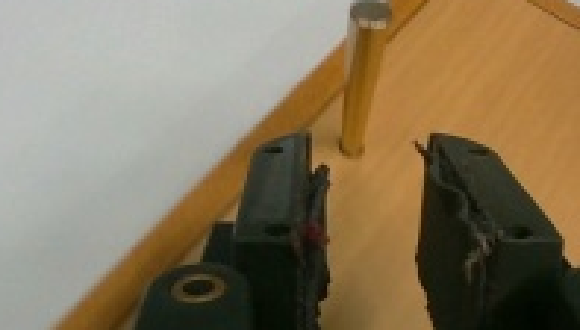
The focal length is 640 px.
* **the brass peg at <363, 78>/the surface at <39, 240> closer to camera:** The brass peg at <363, 78>.
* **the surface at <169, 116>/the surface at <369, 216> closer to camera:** The surface at <369, 216>.
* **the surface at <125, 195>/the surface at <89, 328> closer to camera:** The surface at <89, 328>.
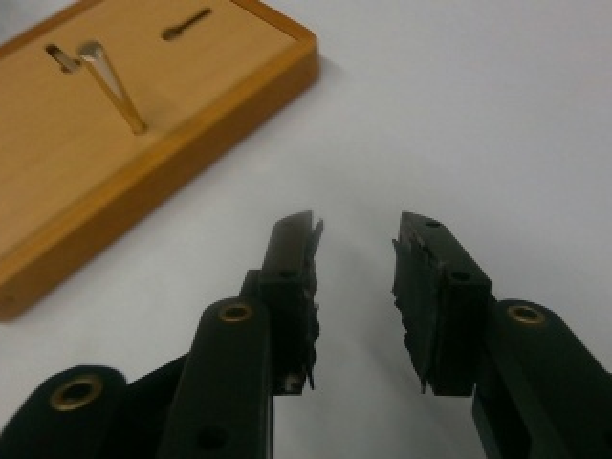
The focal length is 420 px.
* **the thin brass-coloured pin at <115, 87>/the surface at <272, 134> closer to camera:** The thin brass-coloured pin at <115, 87>.
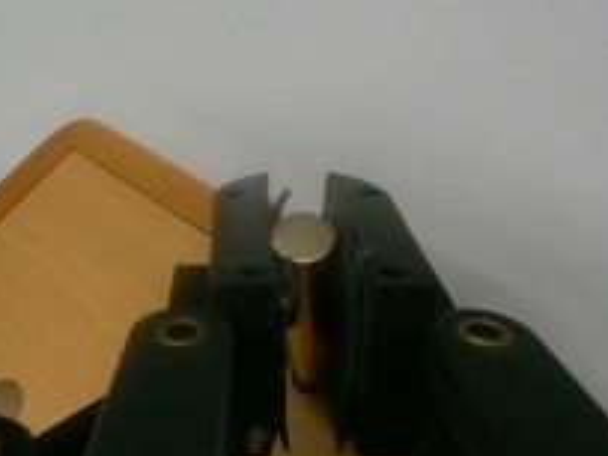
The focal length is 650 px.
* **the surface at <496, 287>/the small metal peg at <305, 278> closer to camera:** The small metal peg at <305, 278>.
